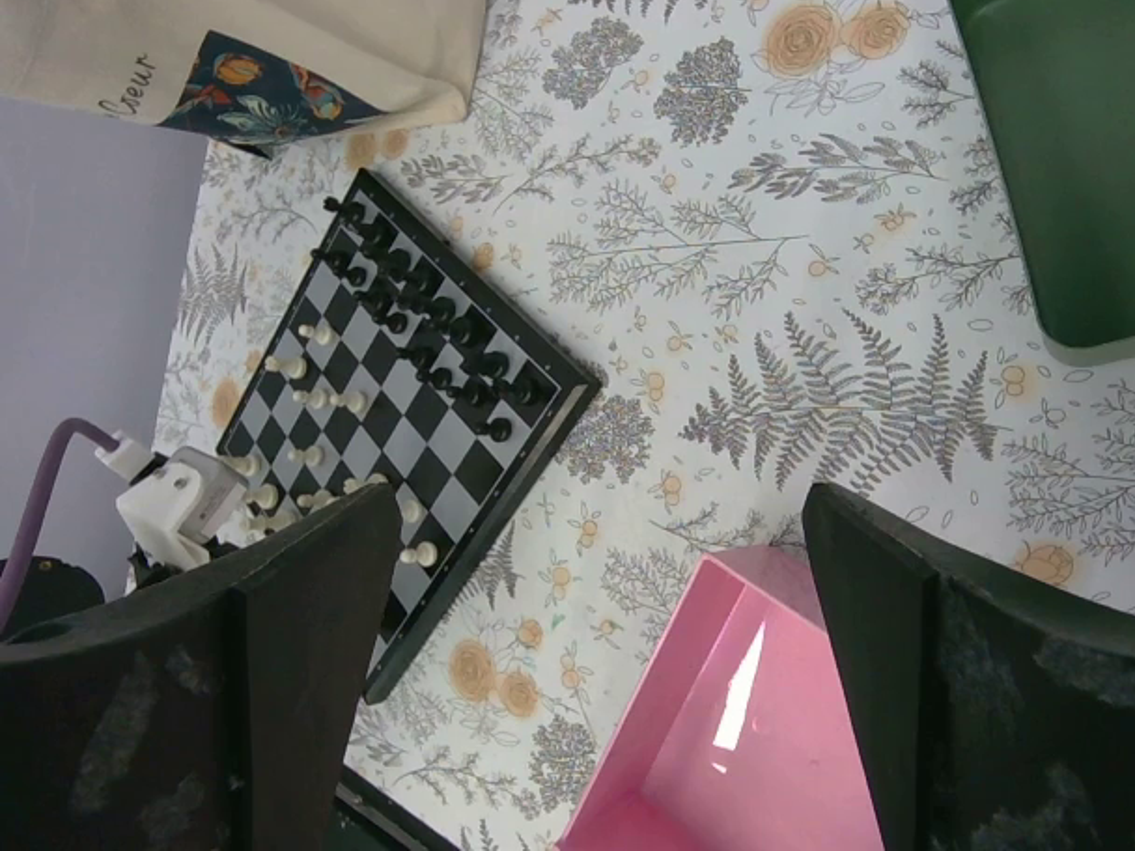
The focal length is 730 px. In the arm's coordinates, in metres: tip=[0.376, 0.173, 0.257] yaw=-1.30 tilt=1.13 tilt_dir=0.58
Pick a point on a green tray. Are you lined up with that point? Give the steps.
Green tray: pixel (1079, 40)
Going straight down, the gripper lands at: (880, 520)
Error right in the picture ≈ 0.102 m
Error up in the picture ≈ 0.205 m
Picture right, in the arm's axes = (cos(yaw), sin(yaw)) = (cos(-1.30), sin(-1.30)) = (0.267, -0.964)
Picture up, in the arm's axes = (-sin(yaw), cos(yaw)) = (0.964, 0.267)
Move = error right · picture right + error up · picture up = 0.102 · (0.267, -0.964) + 0.205 · (0.964, 0.267) = (0.225, -0.044) m
New position = tip + move = (0.376, 0.173) + (0.225, -0.044) = (0.601, 0.129) m
Distance to move = √(0.225² + (-0.044)²) = 0.229 m
Lined up (within 0.02 m)? 0.229 ≥ 0.02, so no
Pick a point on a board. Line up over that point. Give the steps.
Board: pixel (417, 439)
Going straight down, the gripper lands at: (880, 520)
Error right in the picture ≈ -0.294 m
Error up in the picture ≈ 0.059 m
Picture right, in the arm's axes = (cos(yaw), sin(yaw)) = (cos(-1.30), sin(-1.30)) = (0.267, -0.964)
Picture up, in the arm's axes = (-sin(yaw), cos(yaw)) = (0.964, 0.267)
Move = error right · picture right + error up · picture up = -0.294 · (0.267, -0.964) + 0.059 · (0.964, 0.267) = (-0.022, 0.299) m
New position = tip + move = (0.376, 0.173) + (-0.022, 0.299) = (0.354, 0.472) m
Distance to move = √((-0.022)² + 0.299²) = 0.300 m
Lined up before moving (within 0.02 m)? 0.300 ≥ 0.02, so no
